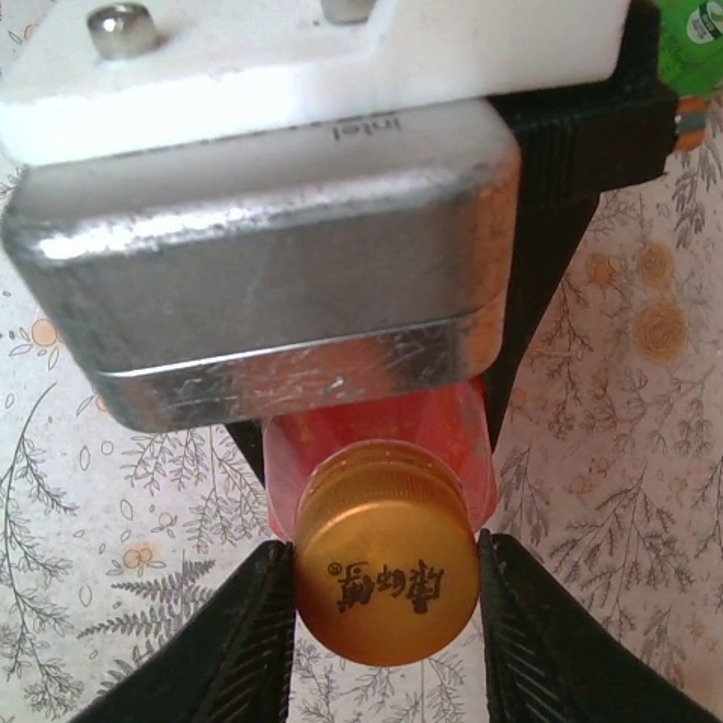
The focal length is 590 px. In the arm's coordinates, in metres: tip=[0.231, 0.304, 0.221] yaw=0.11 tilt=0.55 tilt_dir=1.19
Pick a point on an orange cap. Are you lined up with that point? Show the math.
Orange cap: pixel (382, 581)
Where the gripper would land: (385, 564)
Offset right in the picture ≈ -0.002 m
Offset up in the picture ≈ 0.000 m
Picture right, in the arm's axes = (cos(yaw), sin(yaw)) = (cos(0.11), sin(0.11)) = (0.994, 0.110)
Picture up, in the arm's axes = (-sin(yaw), cos(yaw)) = (-0.110, 0.994)
Move = offset right × picture right + offset up × picture up = -0.002 × (0.994, 0.110) + 0.000 × (-0.110, 0.994) = (-0.002, 0.000) m
New position = tip + move = (0.231, 0.304) + (-0.002, 0.000) = (0.229, 0.304) m
Length of the move = √((-0.002)² + 0.000²) = 0.002 m
Lined up (within 0.02 m)? 0.002 < 0.02, so yes
